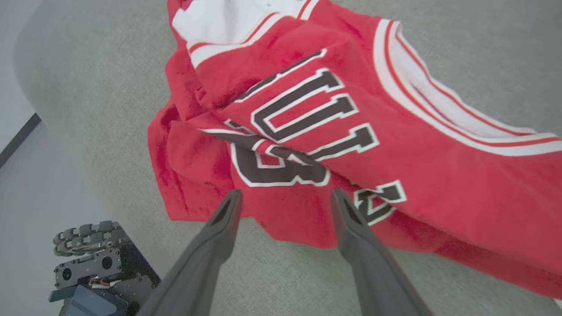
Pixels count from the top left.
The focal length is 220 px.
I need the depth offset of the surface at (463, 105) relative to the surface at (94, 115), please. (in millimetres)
-66 mm
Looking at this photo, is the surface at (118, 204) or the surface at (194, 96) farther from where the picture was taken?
the surface at (118, 204)
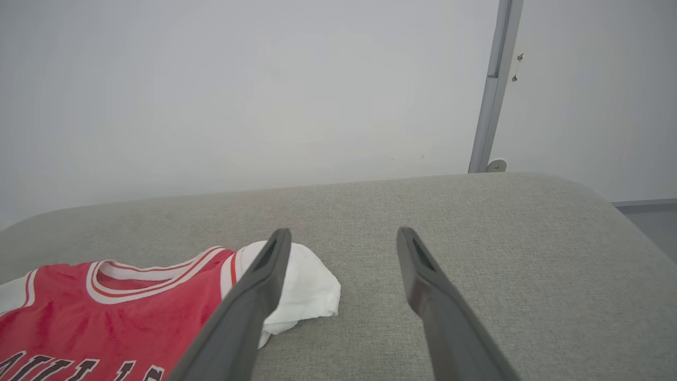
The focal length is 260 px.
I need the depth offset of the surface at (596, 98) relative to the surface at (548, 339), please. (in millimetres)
329 mm
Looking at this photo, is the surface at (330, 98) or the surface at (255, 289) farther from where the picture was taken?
the surface at (330, 98)
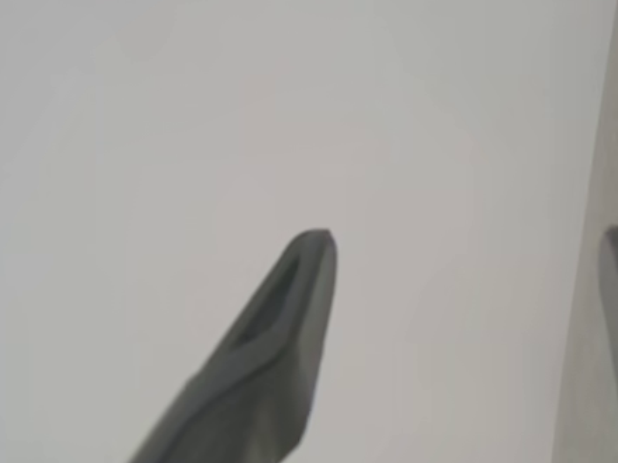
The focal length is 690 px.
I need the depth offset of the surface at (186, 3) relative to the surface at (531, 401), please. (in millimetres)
-205 mm
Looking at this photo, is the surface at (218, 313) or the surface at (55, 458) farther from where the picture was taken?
the surface at (55, 458)
